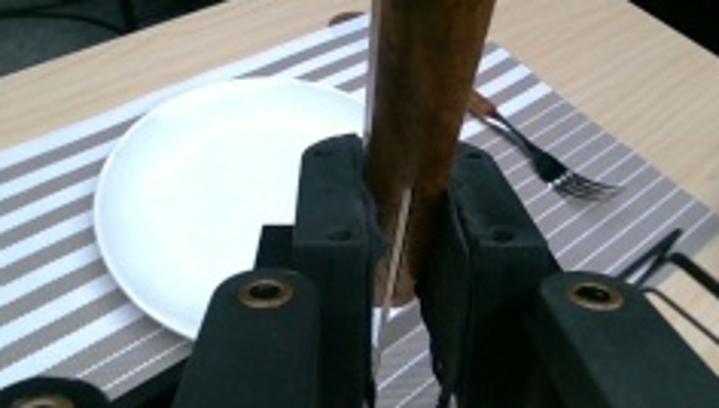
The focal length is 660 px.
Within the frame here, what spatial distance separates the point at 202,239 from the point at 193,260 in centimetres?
1.5

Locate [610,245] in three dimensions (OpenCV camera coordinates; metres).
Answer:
(0.156, 0.025, 0.419)

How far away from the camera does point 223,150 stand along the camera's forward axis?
0.415m

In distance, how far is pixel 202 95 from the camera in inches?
16.75

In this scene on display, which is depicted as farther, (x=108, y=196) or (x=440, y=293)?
(x=108, y=196)

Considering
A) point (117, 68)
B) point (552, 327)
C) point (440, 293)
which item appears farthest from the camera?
point (117, 68)

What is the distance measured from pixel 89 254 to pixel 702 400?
353 mm

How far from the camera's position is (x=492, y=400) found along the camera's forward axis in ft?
0.279

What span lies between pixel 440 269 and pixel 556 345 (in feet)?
0.084

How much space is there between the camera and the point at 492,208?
3.40 inches

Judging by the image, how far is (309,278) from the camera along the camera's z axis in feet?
0.254

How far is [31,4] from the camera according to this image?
1448 mm

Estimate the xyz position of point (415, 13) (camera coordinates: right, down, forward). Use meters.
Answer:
(0.005, -0.019, 0.064)

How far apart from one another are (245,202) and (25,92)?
0.581ft

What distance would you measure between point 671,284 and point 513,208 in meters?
0.364

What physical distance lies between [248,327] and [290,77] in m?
0.425

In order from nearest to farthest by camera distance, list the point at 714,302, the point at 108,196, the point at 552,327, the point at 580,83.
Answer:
the point at 552,327, the point at 108,196, the point at 714,302, the point at 580,83

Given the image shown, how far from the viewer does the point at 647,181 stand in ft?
1.504

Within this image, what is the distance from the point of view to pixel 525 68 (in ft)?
1.699

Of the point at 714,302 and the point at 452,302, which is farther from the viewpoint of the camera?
the point at 714,302

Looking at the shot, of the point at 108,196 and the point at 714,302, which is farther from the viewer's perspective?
the point at 714,302

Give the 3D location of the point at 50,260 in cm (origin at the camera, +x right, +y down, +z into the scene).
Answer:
(-16.9, 3.1, 35.7)

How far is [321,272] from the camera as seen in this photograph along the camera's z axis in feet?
0.253
